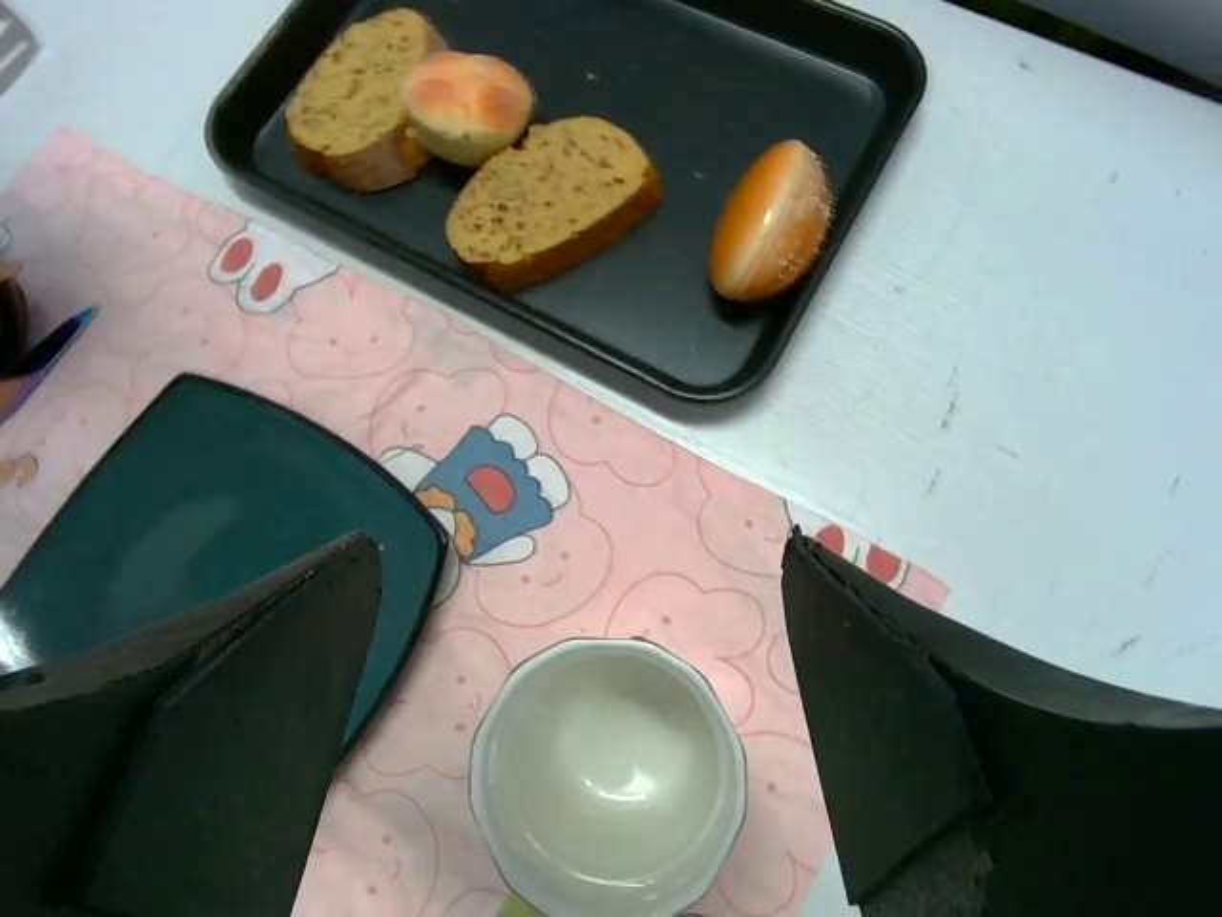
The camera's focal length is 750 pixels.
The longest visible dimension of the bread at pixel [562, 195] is 106 mm.
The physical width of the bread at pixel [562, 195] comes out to 71 mm.
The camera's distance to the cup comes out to 260 mm.
